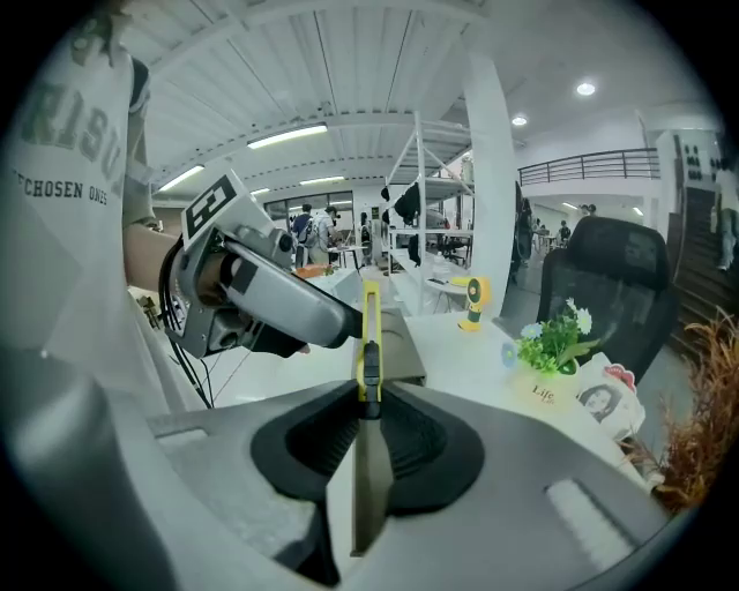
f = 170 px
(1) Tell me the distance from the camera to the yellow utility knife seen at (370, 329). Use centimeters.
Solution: Estimated at 12.0 centimetres.
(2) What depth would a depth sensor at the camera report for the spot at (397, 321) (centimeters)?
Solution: About 40.9 centimetres from the camera.
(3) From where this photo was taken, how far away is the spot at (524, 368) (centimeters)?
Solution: Roughly 23.2 centimetres from the viewpoint.
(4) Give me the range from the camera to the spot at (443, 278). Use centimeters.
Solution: The spot at (443, 278) sits about 126.7 centimetres away.
